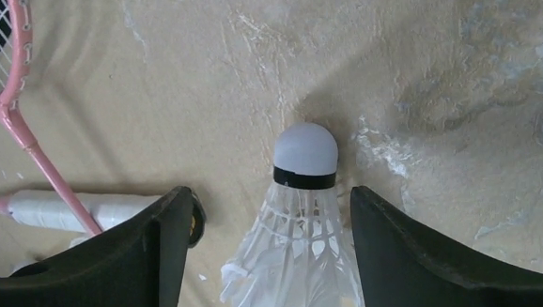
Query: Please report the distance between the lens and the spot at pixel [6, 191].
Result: 331 mm
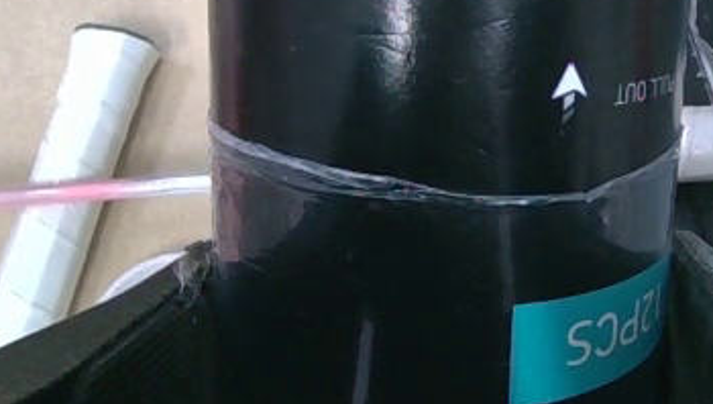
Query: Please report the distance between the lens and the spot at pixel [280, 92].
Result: 99 mm
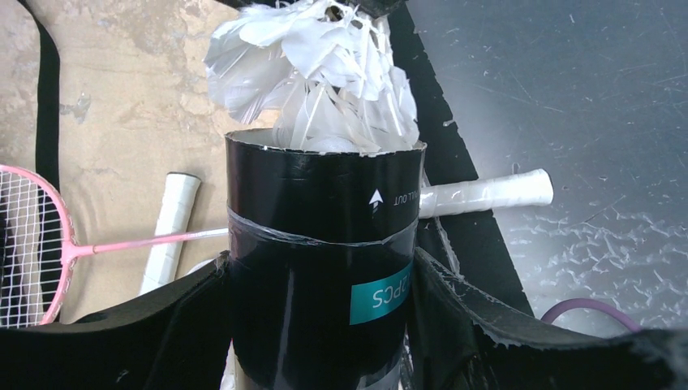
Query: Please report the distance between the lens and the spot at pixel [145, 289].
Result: 307 mm
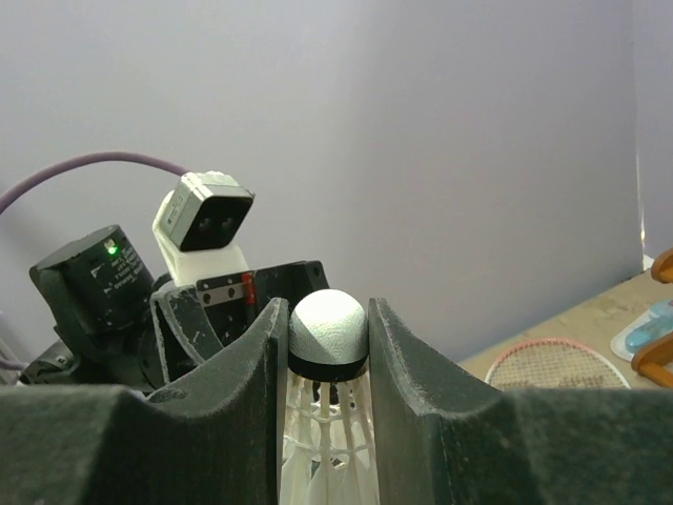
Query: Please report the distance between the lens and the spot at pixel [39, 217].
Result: 599 mm
